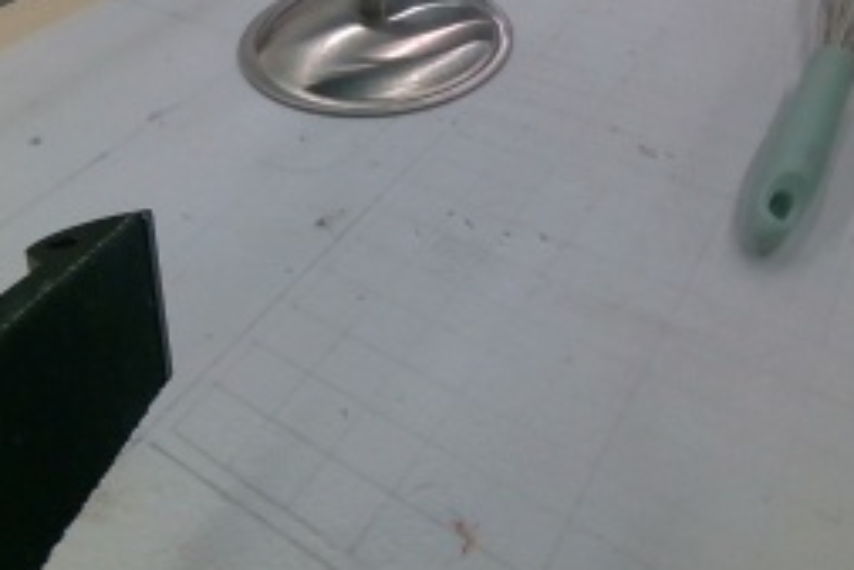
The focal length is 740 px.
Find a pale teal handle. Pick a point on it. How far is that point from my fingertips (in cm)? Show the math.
Where the fingertips would meet: pixel (505, 251), depth ≈ 11.4 cm
Pale teal handle: pixel (791, 160), depth ≈ 28.7 cm
Ahead = object depth − fingertip depth = 28.7 − 11.4 = 17.3 cm
Right of the fingertips ≈ 12.7 cm
Down from the fingertips ≈ -2.4 cm
Straight-line distance = √(ahead² + right² + down²) = √(17.3² + 12.7² + (-2.4)²) = 21.6 cm
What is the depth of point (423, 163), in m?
0.326
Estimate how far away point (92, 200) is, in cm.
31.2
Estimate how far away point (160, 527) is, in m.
0.207
